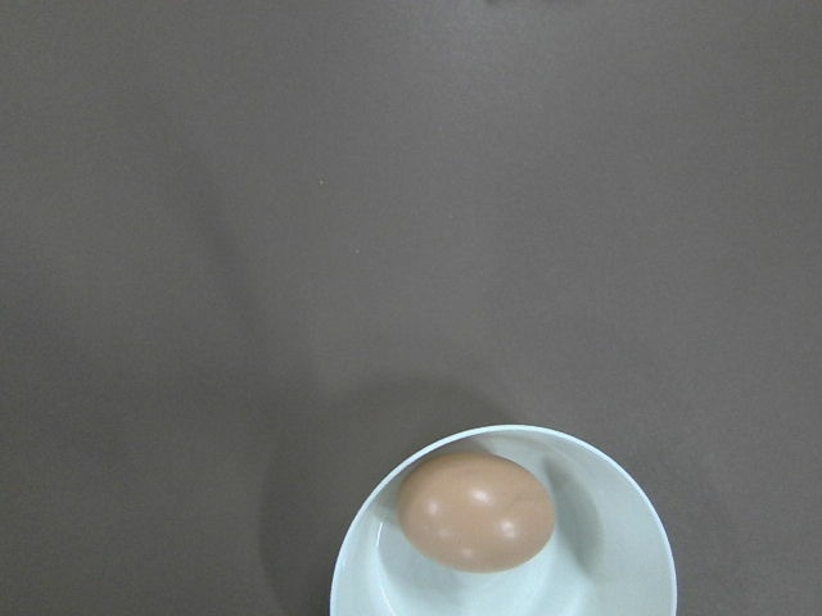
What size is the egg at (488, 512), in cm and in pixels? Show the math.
Real size ≈ 5.9 cm
Edges: (397, 512), (554, 512)
Size in pixels = 554 − 397 = 157 px
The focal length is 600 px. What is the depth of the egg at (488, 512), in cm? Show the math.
Depth = focal length × real size / size in pixels = 600 × 5.9 / 157 = 22.5 cm
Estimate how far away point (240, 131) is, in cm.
24.5
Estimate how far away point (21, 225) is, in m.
0.236
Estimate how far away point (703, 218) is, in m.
0.265
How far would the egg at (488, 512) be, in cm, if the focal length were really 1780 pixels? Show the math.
Depth = focal length × real size / size in pixels = 1780 × 5.9 / 157 = 66.9 cm
